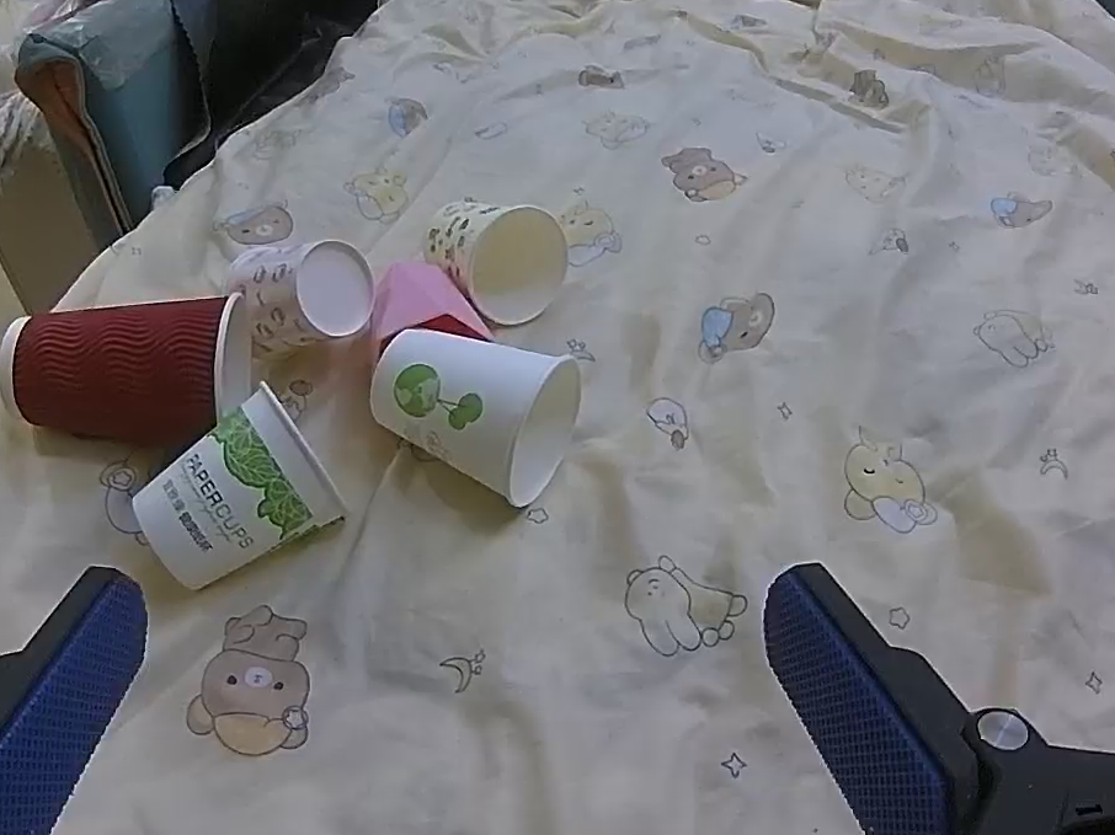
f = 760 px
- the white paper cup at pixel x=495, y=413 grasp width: 0.06 m
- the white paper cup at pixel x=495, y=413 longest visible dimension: 0.10 m
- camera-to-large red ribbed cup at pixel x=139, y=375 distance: 0.35 m
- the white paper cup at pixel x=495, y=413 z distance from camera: 0.32 m
